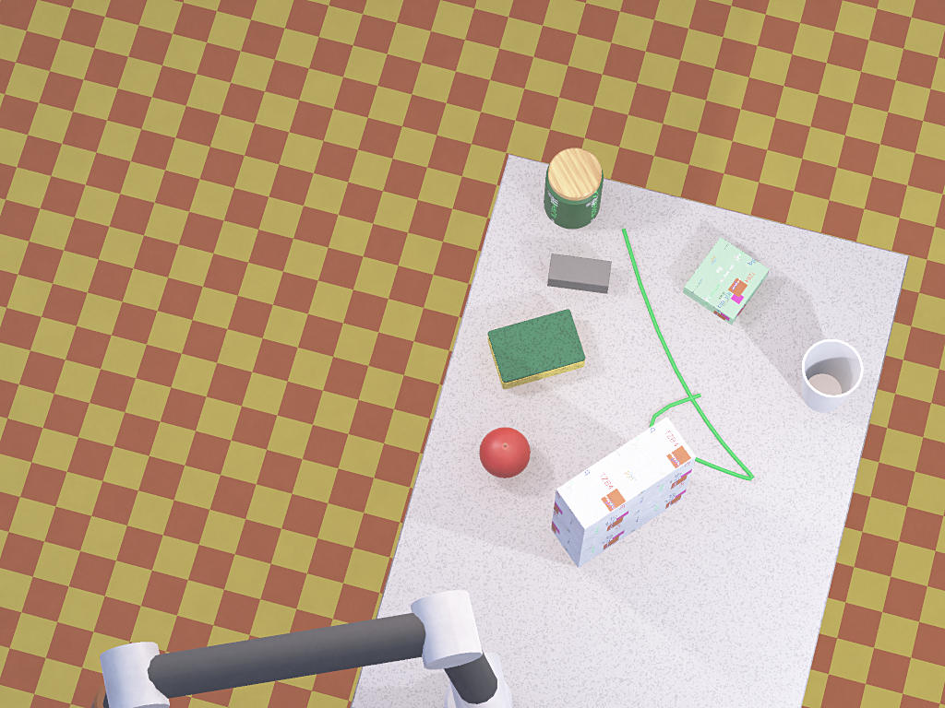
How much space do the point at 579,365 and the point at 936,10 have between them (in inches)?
48.57

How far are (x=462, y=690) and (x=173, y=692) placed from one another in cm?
39.6

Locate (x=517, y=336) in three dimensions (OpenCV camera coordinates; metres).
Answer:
(0.058, -0.022, 3.784)

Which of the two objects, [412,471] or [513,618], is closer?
[513,618]

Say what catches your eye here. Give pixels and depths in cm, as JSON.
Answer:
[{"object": "sponge", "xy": [536, 348], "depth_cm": 377.9}]

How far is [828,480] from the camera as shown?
3.764m

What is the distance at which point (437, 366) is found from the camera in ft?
14.807

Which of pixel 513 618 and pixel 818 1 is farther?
pixel 818 1

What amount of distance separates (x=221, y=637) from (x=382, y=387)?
461mm

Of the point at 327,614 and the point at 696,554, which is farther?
the point at 327,614

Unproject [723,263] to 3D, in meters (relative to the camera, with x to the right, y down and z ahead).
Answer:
(0.331, -0.120, 3.825)

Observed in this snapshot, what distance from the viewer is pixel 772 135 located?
4633 millimetres

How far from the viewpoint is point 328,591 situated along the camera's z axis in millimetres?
4404

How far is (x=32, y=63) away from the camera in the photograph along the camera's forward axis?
15.302 ft

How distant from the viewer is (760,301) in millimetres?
3837

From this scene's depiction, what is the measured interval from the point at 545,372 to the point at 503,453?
136 millimetres

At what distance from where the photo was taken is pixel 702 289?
3814 mm

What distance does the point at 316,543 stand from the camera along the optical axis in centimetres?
442.7
